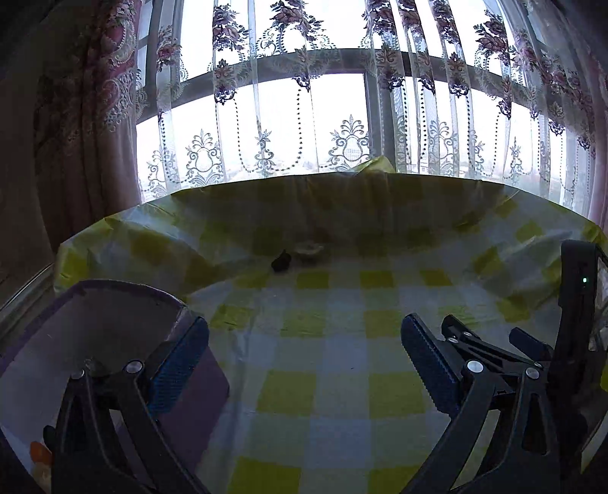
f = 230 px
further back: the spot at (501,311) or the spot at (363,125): The spot at (363,125)
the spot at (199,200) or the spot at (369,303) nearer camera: The spot at (369,303)
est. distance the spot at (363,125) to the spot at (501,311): 21.6 in
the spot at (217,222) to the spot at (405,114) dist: 20.2 in
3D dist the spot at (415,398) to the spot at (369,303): 6.8 in
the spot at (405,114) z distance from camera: 17.9 in
